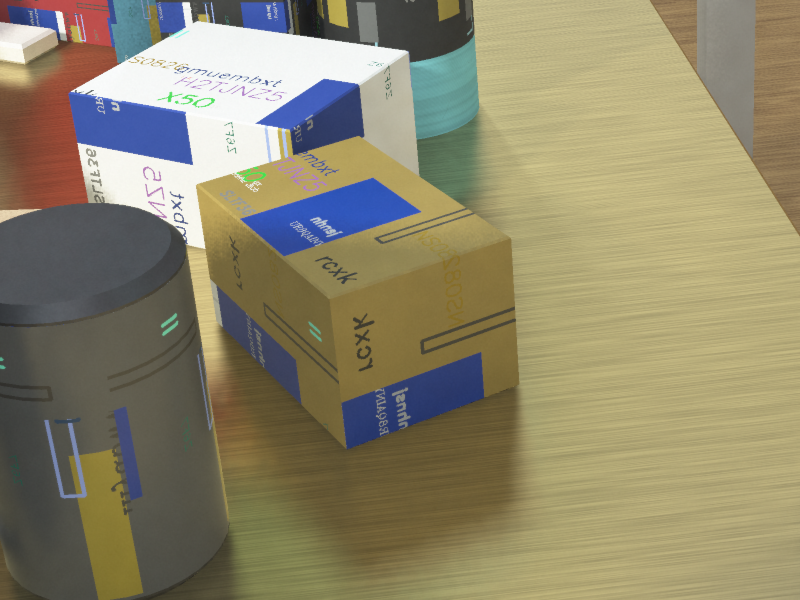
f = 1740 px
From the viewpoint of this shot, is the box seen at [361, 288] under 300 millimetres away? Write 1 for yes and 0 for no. 0
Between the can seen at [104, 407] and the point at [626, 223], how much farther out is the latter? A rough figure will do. roughly 242 millimetres
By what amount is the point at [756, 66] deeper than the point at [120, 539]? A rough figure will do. roughly 2307 millimetres
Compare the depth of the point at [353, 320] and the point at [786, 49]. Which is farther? the point at [786, 49]
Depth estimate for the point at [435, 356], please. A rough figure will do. roughly 619 millimetres
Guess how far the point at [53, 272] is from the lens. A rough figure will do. roughly 513 millimetres
